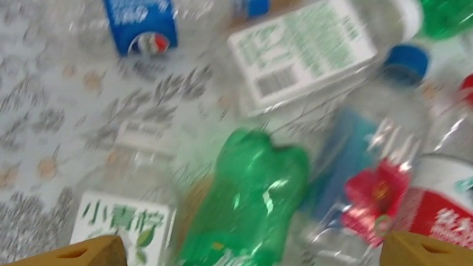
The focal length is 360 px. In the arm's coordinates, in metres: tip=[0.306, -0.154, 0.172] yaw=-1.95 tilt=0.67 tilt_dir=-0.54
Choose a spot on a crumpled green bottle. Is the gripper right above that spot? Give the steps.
Crumpled green bottle: pixel (236, 236)
Where the gripper would land: (230, 222)
Gap right in the image ≈ 0.003 m
Gap up in the image ≈ -0.007 m
Image right, in the arm's axes = (cos(yaw), sin(yaw)) = (cos(-1.95), sin(-1.95)) = (-0.370, -0.929)
Image up, in the arm's axes = (-sin(yaw), cos(yaw)) = (0.929, -0.370)
Move = gap right × image right + gap up × image up = 0.003 × (-0.370, -0.929) + (-0.007) × (0.929, -0.370) = (-0.008, 0.000) m
Goal = tip + move = (0.306, -0.154) + (-0.008, 0.000) = (0.298, -0.154) m
Length of the move = √((-0.008)² + 0.000²) = 0.008 m
Lined up (within 0.02 m)? 0.008 < 0.02, so yes
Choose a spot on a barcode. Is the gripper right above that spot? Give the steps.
Barcode: pixel (276, 81)
Where the gripper would land: (230, 222)
Gap right in the image ≈ 0.032 m
Gap up in the image ≈ 0.089 m
Image right, in the arm's axes = (cos(yaw), sin(yaw)) = (cos(-1.95), sin(-1.95)) = (-0.370, -0.929)
Image up, in the arm's axes = (-sin(yaw), cos(yaw)) = (0.929, -0.370)
Move = gap right × image right + gap up × image up = 0.032 × (-0.370, -0.929) + 0.089 × (0.929, -0.370) = (0.071, -0.063) m
Goal = tip + move = (0.306, -0.154) + (0.071, -0.063) = (0.377, -0.217) m
Length of the move = √(0.071² + (-0.063)²) = 0.095 m
Lined up (within 0.02 m)? 0.095 ≥ 0.02, so no
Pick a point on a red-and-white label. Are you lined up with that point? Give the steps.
Red-and-white label: pixel (452, 205)
Where the gripper would land: (230, 222)
Gap right in the image ≈ 0.133 m
Gap up in the image ≈ 0.007 m
Image right, in the arm's axes = (cos(yaw), sin(yaw)) = (cos(-1.95), sin(-1.95)) = (-0.370, -0.929)
Image up, in the arm's axes = (-sin(yaw), cos(yaw)) = (0.929, -0.370)
Move = gap right × image right + gap up × image up = 0.133 × (-0.370, -0.929) + 0.007 × (0.929, -0.370) = (-0.043, -0.126) m
Goal = tip + move = (0.306, -0.154) + (-0.043, -0.126) = (0.263, -0.280) m
Length of the move = √((-0.043)² + (-0.126)²) = 0.133 m
Lined up (within 0.02 m)? 0.133 ≥ 0.02, so no
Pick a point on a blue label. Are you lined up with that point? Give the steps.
Blue label: pixel (138, 7)
Where the gripper would land: (230, 222)
Gap right in the image ≈ -0.057 m
Gap up in the image ≈ 0.131 m
Image right, in the arm's axes = (cos(yaw), sin(yaw)) = (cos(-1.95), sin(-1.95)) = (-0.370, -0.929)
Image up, in the arm's axes = (-sin(yaw), cos(yaw)) = (0.929, -0.370)
Move = gap right × image right + gap up × image up = -0.057 × (-0.370, -0.929) + 0.131 × (0.929, -0.370) = (0.143, 0.004) m
Goal = tip + move = (0.306, -0.154) + (0.143, 0.004) = (0.449, -0.150) m
Length of the move = √(0.143² + 0.004²) = 0.143 m
Lined up (within 0.02 m)? 0.143 ≥ 0.02, so no
